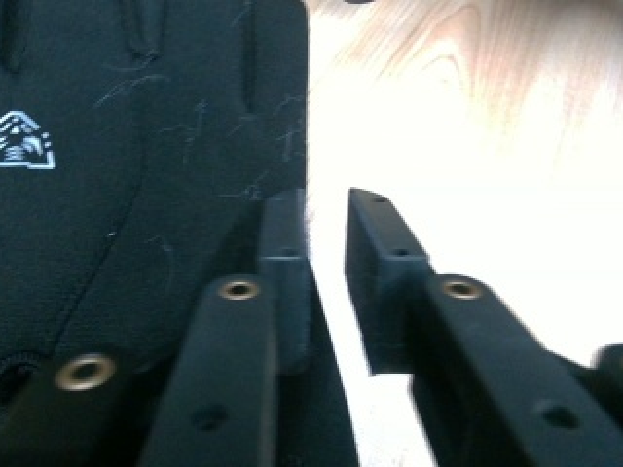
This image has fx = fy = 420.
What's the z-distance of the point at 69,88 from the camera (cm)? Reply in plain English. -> Seen from the camera, the point at 69,88 lies at a depth of 11.4cm.
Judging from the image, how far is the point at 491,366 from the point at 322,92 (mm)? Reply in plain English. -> Between the point at 491,366 and the point at 322,92, the distance is 118mm.
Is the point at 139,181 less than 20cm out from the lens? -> yes
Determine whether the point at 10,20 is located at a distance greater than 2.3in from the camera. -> yes
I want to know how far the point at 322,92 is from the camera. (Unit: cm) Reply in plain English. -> Relative to the camera, the point at 322,92 sits at a depth of 15.0cm.
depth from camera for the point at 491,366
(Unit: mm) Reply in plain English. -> The estimated depth of the point at 491,366 from the camera is 56mm.
